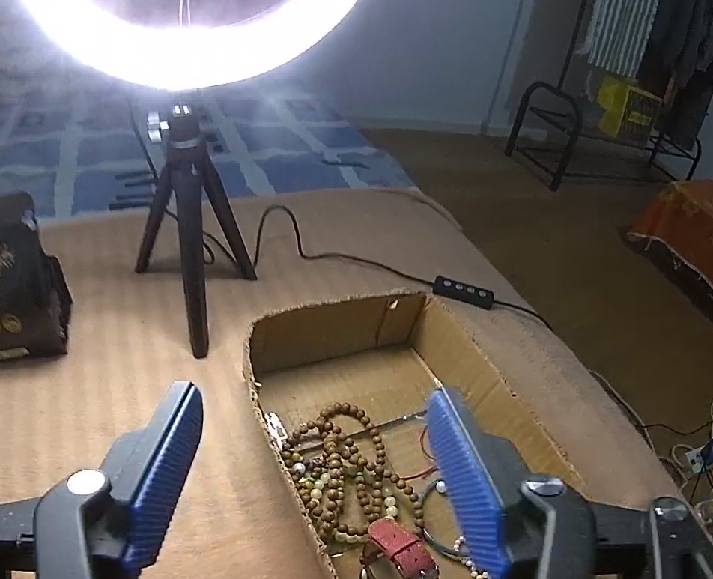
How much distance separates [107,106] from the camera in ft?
2.607

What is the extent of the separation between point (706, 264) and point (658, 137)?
3.849ft

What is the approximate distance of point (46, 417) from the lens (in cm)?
28.5

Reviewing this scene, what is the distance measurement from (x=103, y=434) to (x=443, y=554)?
256 mm

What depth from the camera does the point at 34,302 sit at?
0.291m

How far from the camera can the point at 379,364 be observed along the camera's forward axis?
39.8cm

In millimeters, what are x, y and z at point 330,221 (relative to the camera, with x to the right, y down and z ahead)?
(-32, -86, 580)

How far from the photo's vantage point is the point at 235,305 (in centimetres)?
43.3

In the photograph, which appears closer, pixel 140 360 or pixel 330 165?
pixel 140 360

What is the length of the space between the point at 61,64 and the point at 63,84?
0.050 metres

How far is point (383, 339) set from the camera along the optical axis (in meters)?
0.409

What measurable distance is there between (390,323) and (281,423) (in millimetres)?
131

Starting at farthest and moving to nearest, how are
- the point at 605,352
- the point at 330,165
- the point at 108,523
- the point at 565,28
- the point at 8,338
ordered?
the point at 565,28
the point at 605,352
the point at 330,165
the point at 8,338
the point at 108,523

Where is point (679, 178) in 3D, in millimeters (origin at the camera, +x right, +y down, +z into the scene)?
(2198, -712, 2483)

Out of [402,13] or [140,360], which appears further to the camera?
[402,13]

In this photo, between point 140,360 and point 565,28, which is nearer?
point 140,360

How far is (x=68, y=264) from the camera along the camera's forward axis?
416 mm

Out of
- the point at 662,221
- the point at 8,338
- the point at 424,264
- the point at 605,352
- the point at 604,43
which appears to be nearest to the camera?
the point at 8,338

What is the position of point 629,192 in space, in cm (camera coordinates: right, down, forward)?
(138.3, -47.1, 199.2)

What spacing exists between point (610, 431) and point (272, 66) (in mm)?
442

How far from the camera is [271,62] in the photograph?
0.291 m

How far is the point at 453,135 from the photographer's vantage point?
1991 mm

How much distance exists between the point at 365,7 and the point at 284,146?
3.593ft
